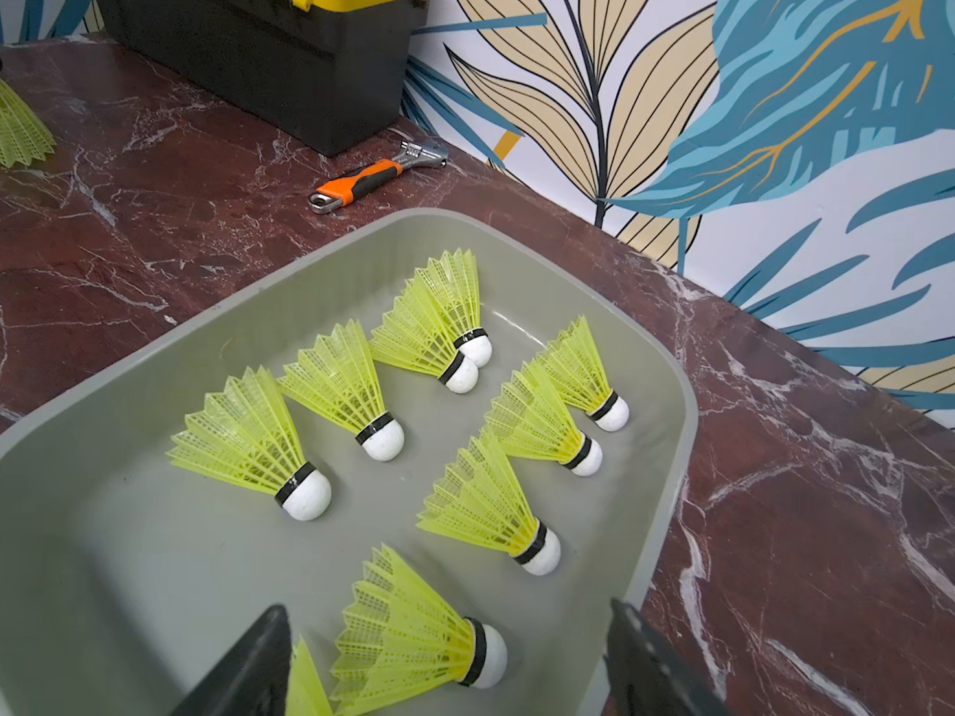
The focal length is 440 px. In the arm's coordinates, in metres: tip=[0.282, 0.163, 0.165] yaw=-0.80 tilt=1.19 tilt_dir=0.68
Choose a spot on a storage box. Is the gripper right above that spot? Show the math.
Storage box: at (118, 586)
Spot straight below the gripper: (385, 700)
Error right in the picture ≈ -0.130 m
Error up in the picture ≈ 0.043 m
Picture right, in the arm's axes = (cos(yaw), sin(yaw)) = (cos(-0.80), sin(-0.80)) = (0.697, -0.717)
Picture up, in the arm's axes = (-sin(yaw), cos(yaw)) = (0.717, 0.697)
Move = error right · picture right + error up · picture up = -0.130 · (0.697, -0.717) + 0.043 · (0.717, 0.697) = (-0.060, 0.123) m
New position = tip + move = (0.282, 0.163) + (-0.060, 0.123) = (0.222, 0.286) m
Distance to move = √((-0.060)² + 0.123²) = 0.137 m
Lined up (within 0.02 m)? 0.137 ≥ 0.02, so no
